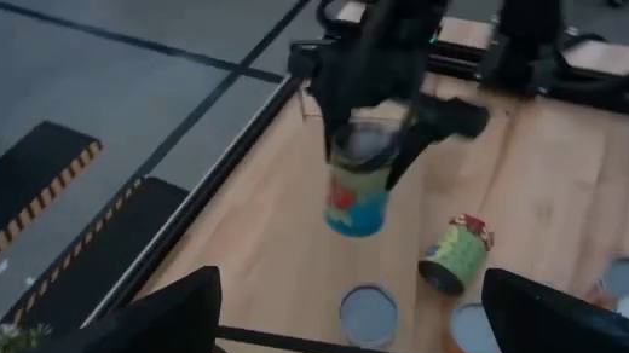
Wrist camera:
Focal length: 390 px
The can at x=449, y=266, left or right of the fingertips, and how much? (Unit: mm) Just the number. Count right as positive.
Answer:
138
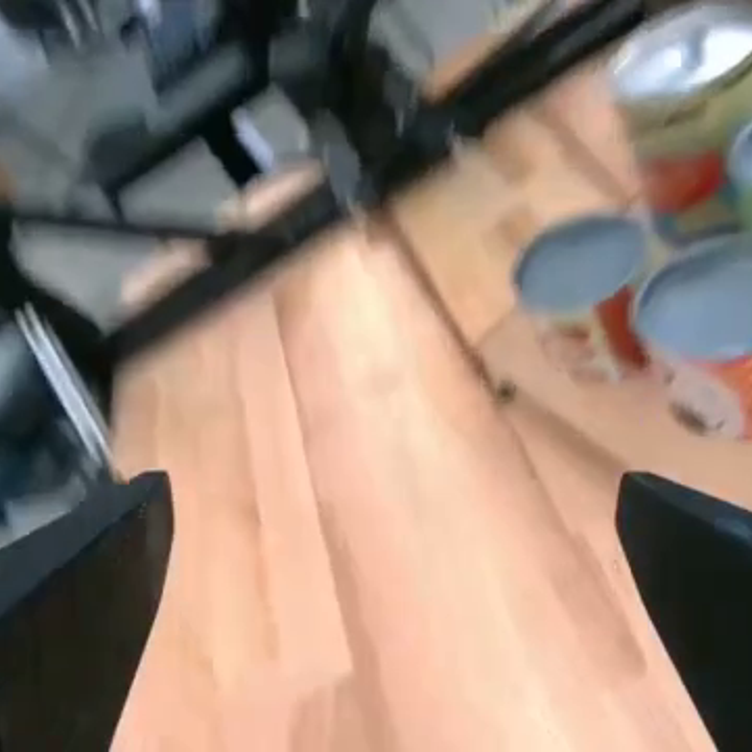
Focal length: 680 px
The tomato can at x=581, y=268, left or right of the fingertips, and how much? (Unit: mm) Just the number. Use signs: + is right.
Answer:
107
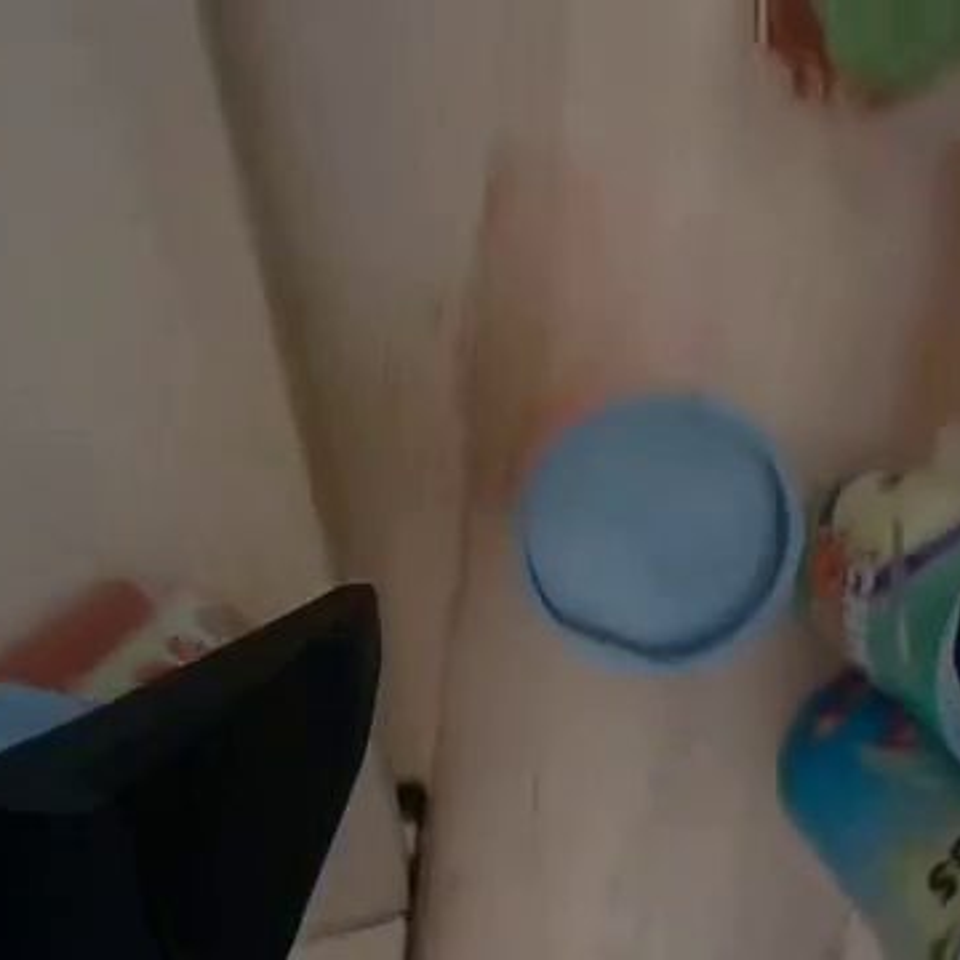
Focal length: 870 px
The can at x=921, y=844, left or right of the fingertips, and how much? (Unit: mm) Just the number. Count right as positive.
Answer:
61
